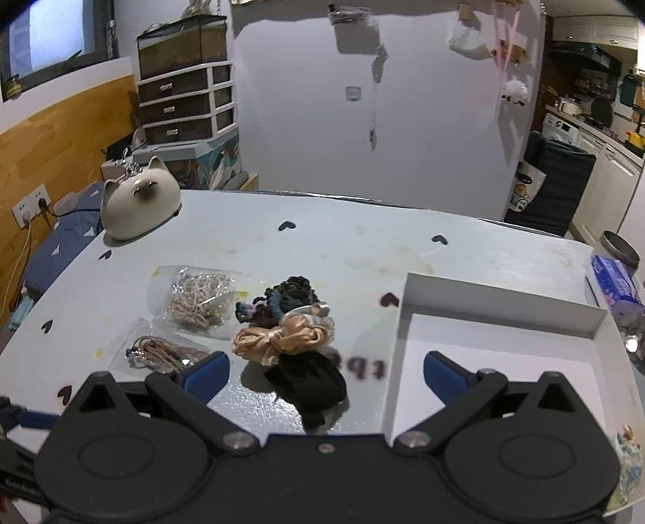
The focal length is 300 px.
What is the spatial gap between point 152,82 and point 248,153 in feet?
1.744

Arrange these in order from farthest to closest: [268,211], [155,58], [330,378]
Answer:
[155,58] > [268,211] > [330,378]

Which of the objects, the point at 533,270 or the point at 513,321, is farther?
the point at 533,270

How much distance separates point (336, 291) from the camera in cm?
39.0

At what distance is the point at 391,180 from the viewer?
1134mm

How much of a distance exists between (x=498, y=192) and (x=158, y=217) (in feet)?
3.901

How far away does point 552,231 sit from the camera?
1129 millimetres

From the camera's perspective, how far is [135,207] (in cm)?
45.6

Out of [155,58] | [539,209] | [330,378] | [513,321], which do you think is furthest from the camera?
[539,209]

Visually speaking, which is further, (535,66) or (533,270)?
(535,66)

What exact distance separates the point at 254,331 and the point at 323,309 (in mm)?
71

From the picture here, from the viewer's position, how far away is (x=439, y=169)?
1.057 meters

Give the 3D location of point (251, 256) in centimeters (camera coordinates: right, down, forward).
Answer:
(-11.8, -3.6, 44.6)

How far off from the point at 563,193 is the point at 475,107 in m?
0.586

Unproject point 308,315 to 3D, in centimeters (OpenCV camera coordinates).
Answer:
(-1.9, 3.3, 28.2)

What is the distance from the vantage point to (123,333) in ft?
1.078

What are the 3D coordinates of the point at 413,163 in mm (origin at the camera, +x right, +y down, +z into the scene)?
(328, -453, 1067)

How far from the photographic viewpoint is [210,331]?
0.340 m

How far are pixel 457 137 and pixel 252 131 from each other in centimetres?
82.0

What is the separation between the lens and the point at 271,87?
0.972m

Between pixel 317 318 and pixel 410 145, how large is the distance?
0.976m

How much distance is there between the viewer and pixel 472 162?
100.2 centimetres

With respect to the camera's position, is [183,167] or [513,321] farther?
[183,167]
